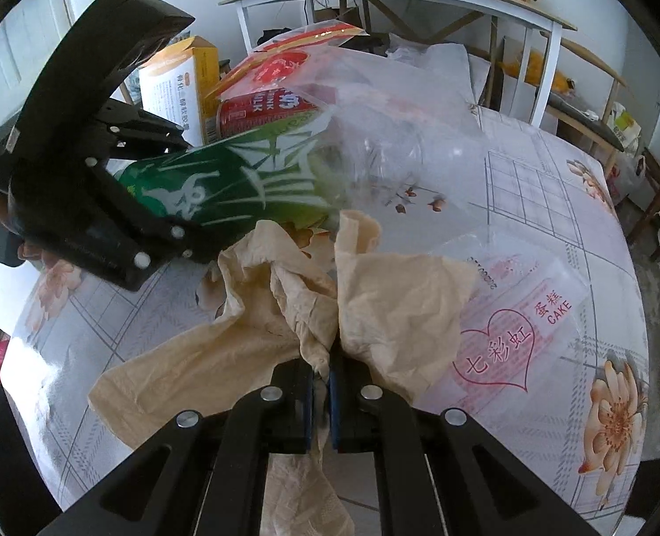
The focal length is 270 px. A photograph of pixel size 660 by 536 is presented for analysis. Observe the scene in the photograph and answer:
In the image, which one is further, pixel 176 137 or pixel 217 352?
pixel 176 137

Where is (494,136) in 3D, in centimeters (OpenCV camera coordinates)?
(18.9, -15.0, 24.2)

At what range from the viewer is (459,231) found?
0.166 meters

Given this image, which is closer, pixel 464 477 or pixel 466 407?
pixel 464 477

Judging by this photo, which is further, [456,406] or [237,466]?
[456,406]

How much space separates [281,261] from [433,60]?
54.89 inches

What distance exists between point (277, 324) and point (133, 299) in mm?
119

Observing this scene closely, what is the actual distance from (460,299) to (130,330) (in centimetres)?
19.6

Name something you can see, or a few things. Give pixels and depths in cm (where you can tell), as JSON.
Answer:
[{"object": "clear plastic bag", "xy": [410, 130]}, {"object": "flower-patterned table", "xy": [542, 214], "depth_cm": 17.2}, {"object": "crumpled beige napkin", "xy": [388, 302], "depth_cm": 9.7}]

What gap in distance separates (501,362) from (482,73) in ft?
4.696

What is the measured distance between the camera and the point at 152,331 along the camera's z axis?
0.465 ft

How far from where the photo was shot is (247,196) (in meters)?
0.133

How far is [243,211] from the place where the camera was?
0.136 metres

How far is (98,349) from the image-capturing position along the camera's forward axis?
0.454ft

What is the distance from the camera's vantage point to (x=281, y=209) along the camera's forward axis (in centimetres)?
14.7

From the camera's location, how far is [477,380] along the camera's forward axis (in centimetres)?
11.2

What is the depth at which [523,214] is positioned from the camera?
173mm

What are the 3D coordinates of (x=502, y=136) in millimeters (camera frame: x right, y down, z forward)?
(202, -154, 244)
